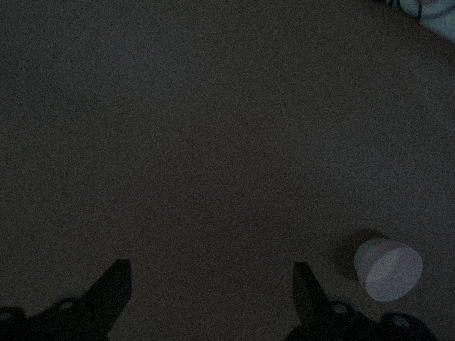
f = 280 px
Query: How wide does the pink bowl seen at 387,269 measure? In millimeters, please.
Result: about 113 mm
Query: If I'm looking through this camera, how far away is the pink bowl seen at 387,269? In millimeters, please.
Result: about 516 mm
